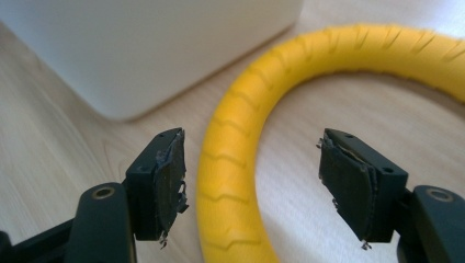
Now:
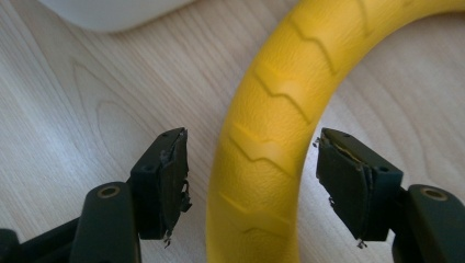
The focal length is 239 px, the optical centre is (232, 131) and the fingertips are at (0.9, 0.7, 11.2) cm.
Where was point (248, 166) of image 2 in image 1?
[214, 161]
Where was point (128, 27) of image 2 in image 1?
[139, 114]
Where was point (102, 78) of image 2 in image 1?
[123, 148]
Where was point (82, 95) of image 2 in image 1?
[109, 161]
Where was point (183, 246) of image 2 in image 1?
[184, 253]
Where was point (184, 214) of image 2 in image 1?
[181, 215]
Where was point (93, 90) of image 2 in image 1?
[117, 156]
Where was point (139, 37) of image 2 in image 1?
[146, 120]
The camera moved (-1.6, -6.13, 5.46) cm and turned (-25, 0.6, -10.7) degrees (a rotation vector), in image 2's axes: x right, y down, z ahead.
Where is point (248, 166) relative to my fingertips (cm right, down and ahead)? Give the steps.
Match in image 1: (214, 161)
Lens distortion: small
Without the rotation = (214, 161) rotated by (25, -0.6, 10.7) degrees = (215, 50)
Disparity in y = 50 − 166 = -116 px
Pixels from centre = 50 − 131 = -81 px
Depth = (focal length × move down − pixels from centre × move ahead) / disparity = (239 × (-6.13) − (-81) × 5.46) / (-116) = (-1465.07 − (-442.26)) / (-116) = -1022.81 / (-116) = 8.8 cm
Right of the camera = (x − centre x) × depth / focal length = (248 − 232) × 8.8 / 239 = 0.6 cm
Down from the camera = (y − centre y) × depth / focal length = (166 − 131) × 8.8 / 239 = 1.3 cm
Offset = (right, down, depth) − fingertips = (0.6, 1.3, 8.8) − (0.9, 0.7, 11.2) = (-0.3, 0.6, -2.4) cm
Between the fingers? yes
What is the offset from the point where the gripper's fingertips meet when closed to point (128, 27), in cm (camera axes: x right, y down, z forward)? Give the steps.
Match in image 1: (139, 114)
Lens distortion: small
Without the rotation = (139, 114) rotated by (25, -0.6, 10.7) degrees = (137, -23)
Disparity in y = -23 − 27 = -50 px
Pixels from centre = -23 − 131 = -154 px
Depth = (focal length × move down − pixels from centre × move ahead) / disparity = (239 × (-6.13) − (-154) × 5.46) / (-50) = (-1465.07 − (-840.84)) / (-50) = -624.23 / (-50) = 12.5 cm
Right of the camera = (x − centre x) × depth / focal length = (128 − 232) × 12.5 / 239 = -5.4 cm
Down from the camera = (y − centre y) × depth / focal length = (27 − 131) × 12.5 / 239 = -5.4 cm
Offset = (right, down, depth) − fingertips = (-5.4, -5.4, 12.5) − (0.9, 0.7, 11.2) = (-6.3, -6.1, 1.3) cm
Between the fingers? no
